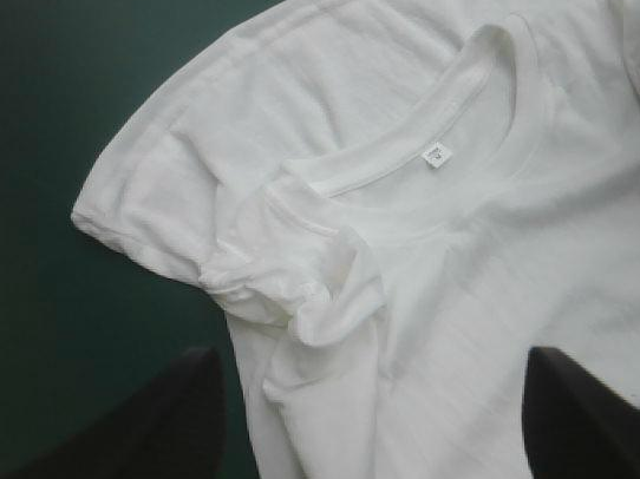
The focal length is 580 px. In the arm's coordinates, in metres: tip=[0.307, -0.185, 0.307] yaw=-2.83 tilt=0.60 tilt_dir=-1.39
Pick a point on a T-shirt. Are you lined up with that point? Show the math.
T-shirt: pixel (568, 240)
Spot straight below the gripper: (345, 377)
Gap right in the picture ≈ 0.141 m
Gap up in the picture ≈ 0.080 m
Picture right, in the arm's axes = (cos(yaw), sin(yaw)) = (cos(-2.83), sin(-2.83)) = (-0.952, -0.307)
Picture up, in the arm's axes = (-sin(yaw), cos(yaw)) = (0.307, -0.952)
Move = gap right · picture right + gap up · picture up = 0.141 · (-0.952, -0.307) + 0.080 · (0.307, -0.952) = (-0.110, -0.119) m
Goal = tip + move = (0.307, -0.185) + (-0.110, -0.119) = (0.197, -0.304) m
Distance to move = √((-0.110)² + (-0.119)²) = 0.162 m
Lined up (within 0.02 m)? 0.162 ≥ 0.02, so no
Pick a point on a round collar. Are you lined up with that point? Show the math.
Round collar: pixel (495, 65)
Spot straight below the gripper: (345, 377)
Gap right in the picture ≈ 0.102 m
Gap up in the picture ≈ 0.195 m
Picture right, in the arm's axes = (cos(yaw), sin(yaw)) = (cos(-2.83), sin(-2.83)) = (-0.952, -0.307)
Picture up, in the arm's axes = (-sin(yaw), cos(yaw)) = (0.307, -0.952)
Move = gap right · picture right + gap up · picture up = 0.102 · (-0.952, -0.307) + 0.195 · (0.307, -0.952) = (-0.037, -0.217) m
Goal = tip + move = (0.307, -0.185) + (-0.037, -0.217) = (0.270, -0.402) m
Distance to move = √((-0.037)² + (-0.217)²) = 0.220 m
Lined up (within 0.02 m)? 0.220 ≥ 0.02, so no
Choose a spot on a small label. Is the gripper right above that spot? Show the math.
Small label: pixel (437, 155)
Spot straight below the gripper: (345, 377)
Gap right in the picture ≈ 0.060 m
Gap up in the picture ≈ 0.135 m
Picture right, in the arm's axes = (cos(yaw), sin(yaw)) = (cos(-2.83), sin(-2.83)) = (-0.952, -0.307)
Picture up, in the arm's axes = (-sin(yaw), cos(yaw)) = (0.307, -0.952)
Move = gap right · picture right + gap up · picture up = 0.060 · (-0.952, -0.307) + 0.135 · (0.307, -0.952) = (-0.016, -0.147) m
Goal = tip + move = (0.307, -0.185) + (-0.016, -0.147) = (0.291, -0.332) m
Distance to move = √((-0.016)² + (-0.147)²) = 0.148 m
Lined up (within 0.02 m)? 0.148 ≥ 0.02, so no
